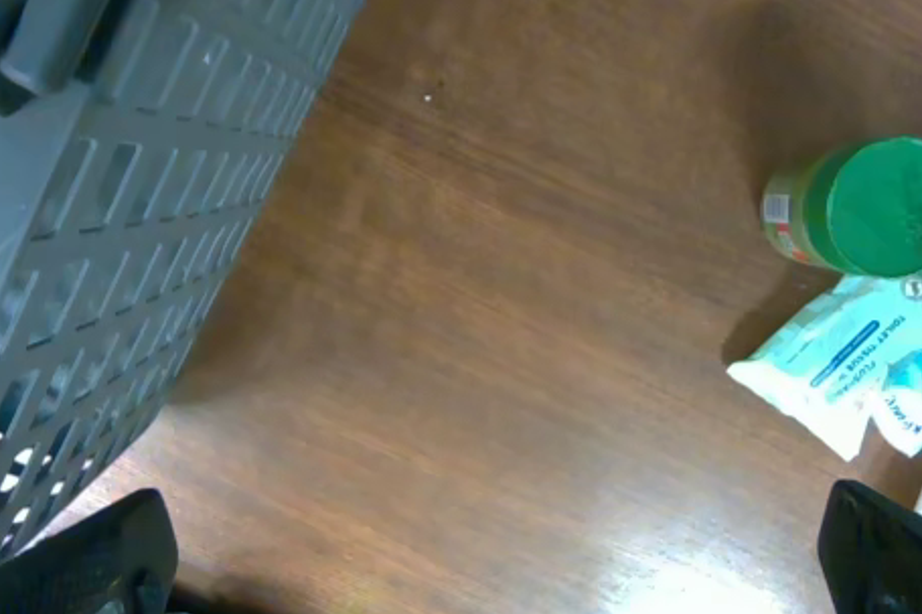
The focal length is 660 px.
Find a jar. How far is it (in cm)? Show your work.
Position in the image: (862, 209)
Endpoints: (851, 146), (877, 275)
Size in pixels = √((877 − 851)² + (275 − 146)²) = 132 px
Physical size ≈ 6.2 cm
Distance = focal length × physical size ÷ size in pixels = 660 × 6.2 ÷ 132 = 31.0 cm
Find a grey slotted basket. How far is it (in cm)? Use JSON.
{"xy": [92, 219], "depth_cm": 18.2}
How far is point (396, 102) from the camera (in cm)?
38.1
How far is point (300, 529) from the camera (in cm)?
41.4
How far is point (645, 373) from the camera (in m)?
0.400
